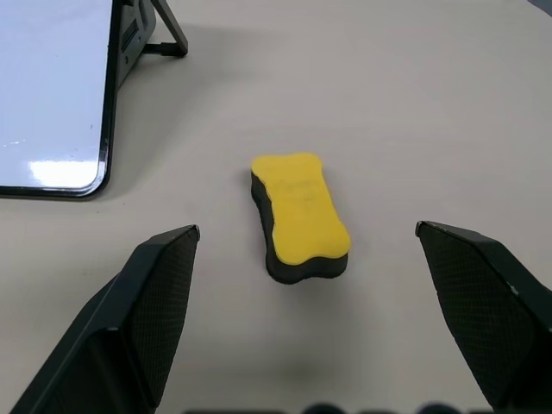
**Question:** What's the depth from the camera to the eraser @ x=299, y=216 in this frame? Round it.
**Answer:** 15 centimetres

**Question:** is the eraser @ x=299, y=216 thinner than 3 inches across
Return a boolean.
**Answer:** true

